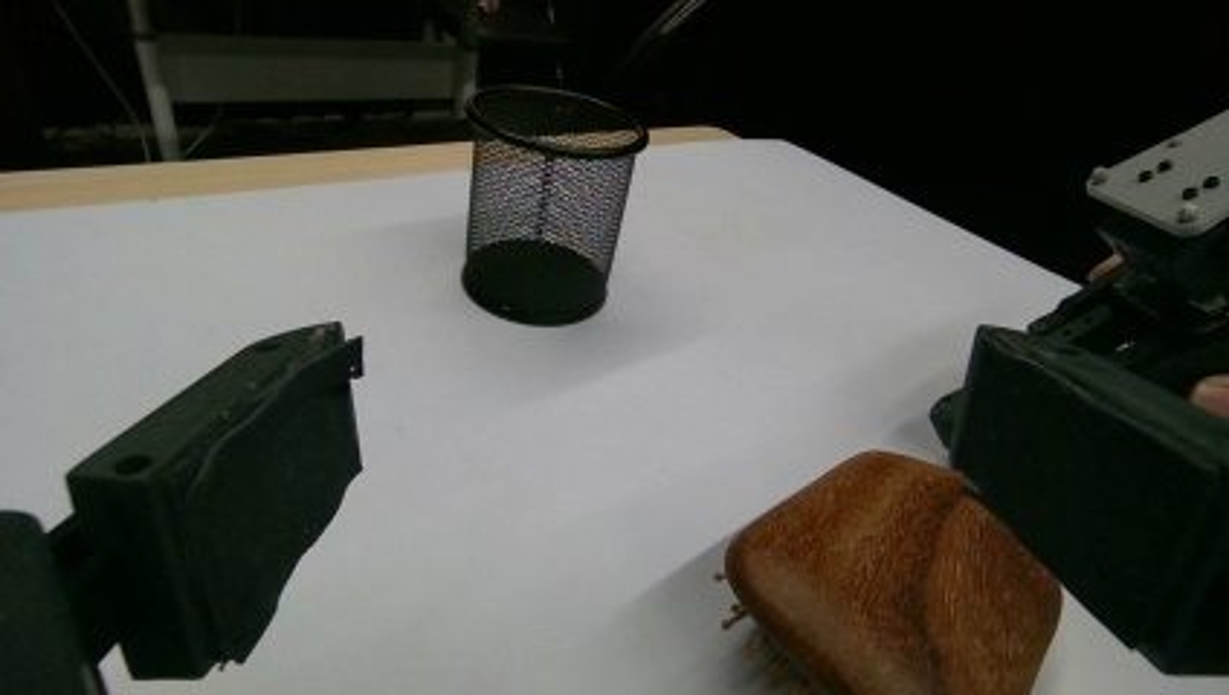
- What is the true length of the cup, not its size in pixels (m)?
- 0.126 meters
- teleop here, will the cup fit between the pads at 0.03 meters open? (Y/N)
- N
